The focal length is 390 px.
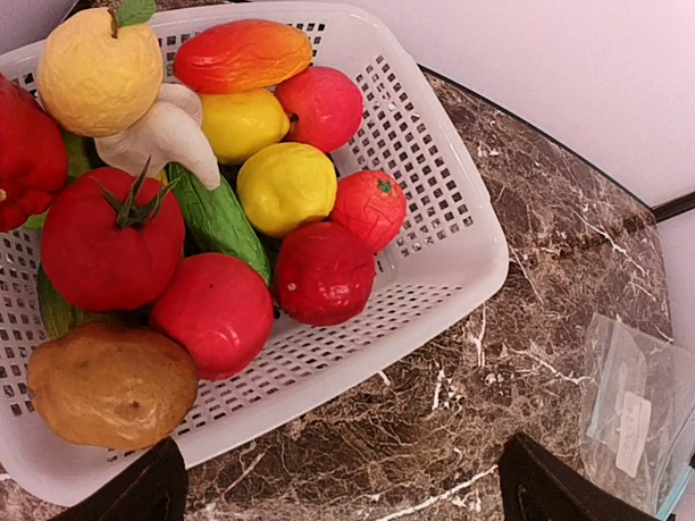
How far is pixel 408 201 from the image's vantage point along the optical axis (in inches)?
12.70

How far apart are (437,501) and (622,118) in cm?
63.6

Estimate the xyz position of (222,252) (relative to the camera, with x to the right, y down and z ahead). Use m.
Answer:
(-0.083, -0.005, 0.250)

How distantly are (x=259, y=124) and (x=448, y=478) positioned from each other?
34.9 cm

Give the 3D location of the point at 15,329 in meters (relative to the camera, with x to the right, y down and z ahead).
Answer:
(-0.186, 0.040, 0.160)

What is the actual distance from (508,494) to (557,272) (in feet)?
1.479

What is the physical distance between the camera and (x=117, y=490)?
0.204ft

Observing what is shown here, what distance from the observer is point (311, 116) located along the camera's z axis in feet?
0.923

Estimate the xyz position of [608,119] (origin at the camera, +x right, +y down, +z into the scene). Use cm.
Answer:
(44.1, -23.5, 52.6)

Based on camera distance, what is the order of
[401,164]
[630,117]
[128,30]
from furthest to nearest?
[630,117] → [401,164] → [128,30]

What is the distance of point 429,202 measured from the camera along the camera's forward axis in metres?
0.309

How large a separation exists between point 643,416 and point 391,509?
518 mm

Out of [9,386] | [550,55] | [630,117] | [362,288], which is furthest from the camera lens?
[630,117]

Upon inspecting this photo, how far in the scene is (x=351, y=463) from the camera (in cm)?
29.1

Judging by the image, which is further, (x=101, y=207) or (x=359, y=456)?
(x=359, y=456)

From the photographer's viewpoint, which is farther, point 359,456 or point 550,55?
point 550,55

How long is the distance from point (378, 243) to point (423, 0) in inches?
12.64

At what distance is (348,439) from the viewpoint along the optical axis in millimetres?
296

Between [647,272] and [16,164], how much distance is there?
35.37 inches

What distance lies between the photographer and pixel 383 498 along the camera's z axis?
0.960 ft

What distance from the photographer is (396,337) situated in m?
0.220

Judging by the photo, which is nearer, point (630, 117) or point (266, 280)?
point (266, 280)

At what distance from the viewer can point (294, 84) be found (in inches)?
10.98
